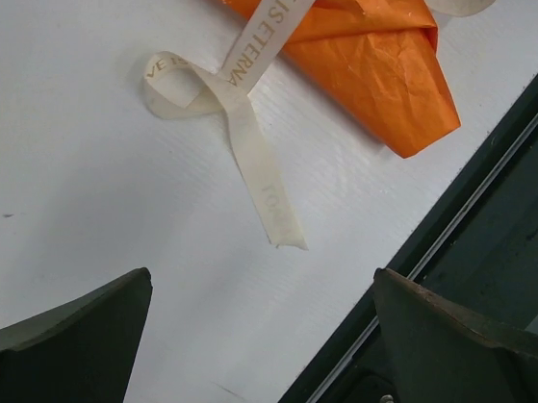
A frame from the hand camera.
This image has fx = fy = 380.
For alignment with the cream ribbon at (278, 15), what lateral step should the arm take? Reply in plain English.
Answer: Roughly 0.4 inches to the right for the cream ribbon at (278, 15).
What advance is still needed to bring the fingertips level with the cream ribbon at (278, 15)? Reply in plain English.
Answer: The cream ribbon at (278, 15): 6.4 inches.
